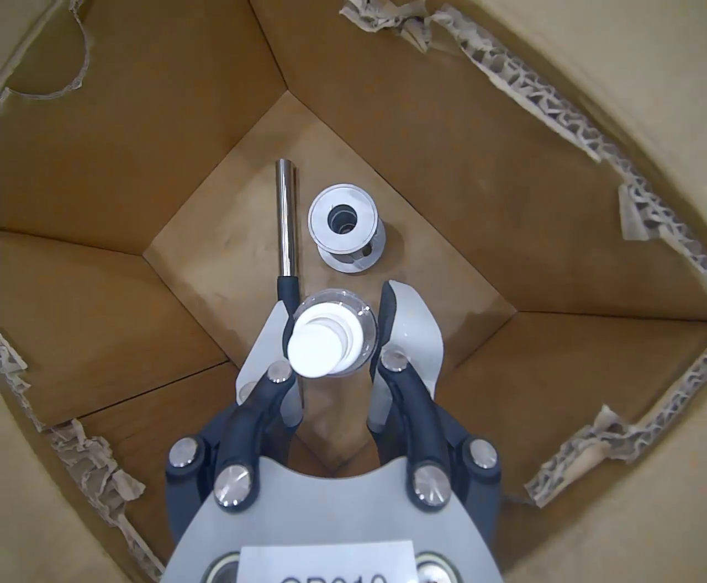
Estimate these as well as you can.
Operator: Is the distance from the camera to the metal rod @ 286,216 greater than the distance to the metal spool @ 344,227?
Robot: yes
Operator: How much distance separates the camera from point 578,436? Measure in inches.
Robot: 3.3 inches
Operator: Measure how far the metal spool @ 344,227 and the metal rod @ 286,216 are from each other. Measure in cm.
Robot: 7.4 centimeters
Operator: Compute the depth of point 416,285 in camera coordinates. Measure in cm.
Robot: 23.2 centimeters
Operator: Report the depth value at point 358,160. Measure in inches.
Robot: 9.4 inches
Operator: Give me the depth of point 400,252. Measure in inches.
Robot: 9.2 inches
